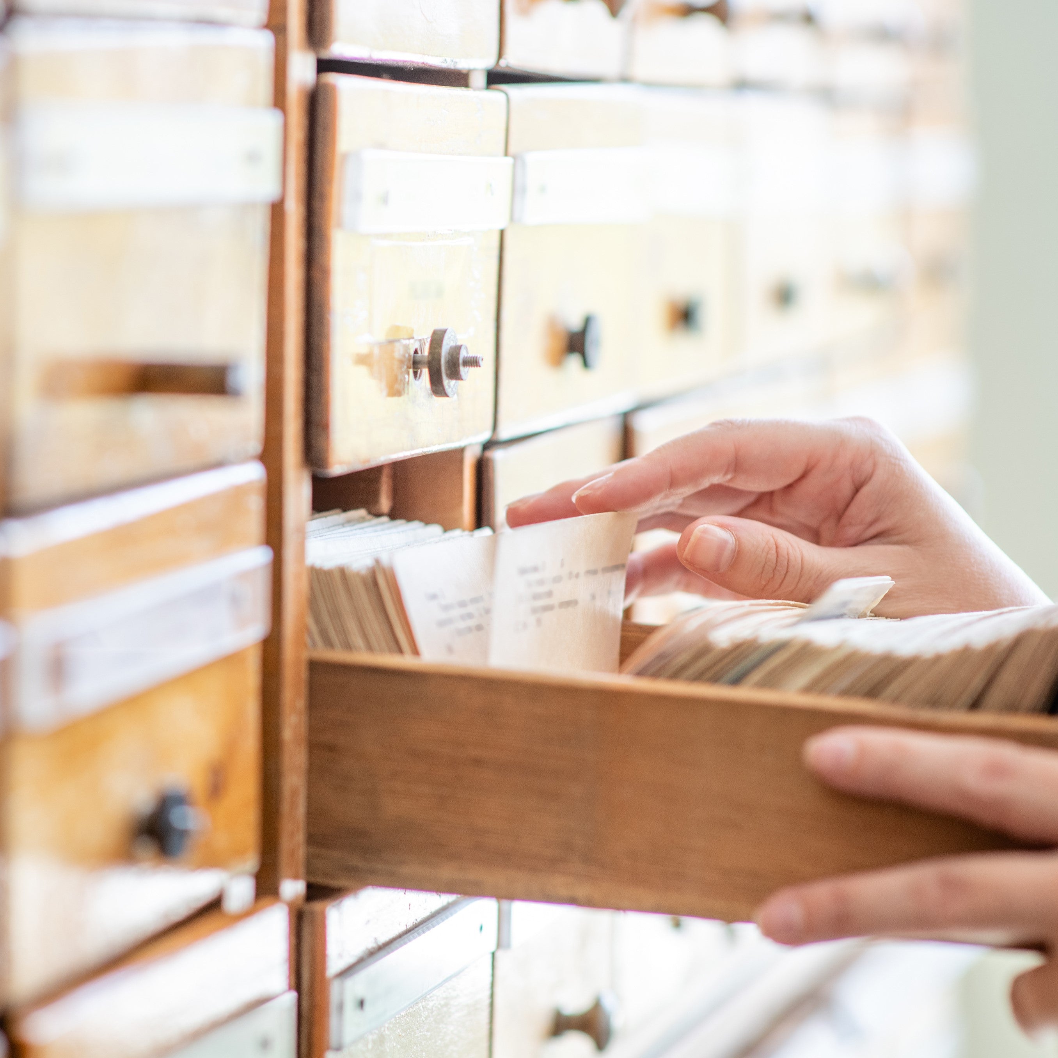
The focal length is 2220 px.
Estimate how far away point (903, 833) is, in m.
0.631
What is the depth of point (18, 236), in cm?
55.7
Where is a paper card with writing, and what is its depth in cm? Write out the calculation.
Location: (561, 595)
Edges: (527, 666), (599, 514)
Span in the image = sqrt((599 - 527)**2 + (666 - 514)**2) = 168 px
Actual span ~ 5.6 cm
Depth = focal length * actual span / span in the image = 2220 * 5.6 / 168 = 74.0 cm
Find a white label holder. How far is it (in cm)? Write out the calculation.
Location: (145, 156)
Edges: (16, 158), (281, 153)
Span in the image = sqrt((281 - 16)**2 + (158 - 153)**2) = 265 px
Actual span ~ 7.1 cm
Depth = focal length * actual span / span in the image = 2220 * 7.1 / 265 = 59.5 cm
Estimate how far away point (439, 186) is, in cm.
76.2
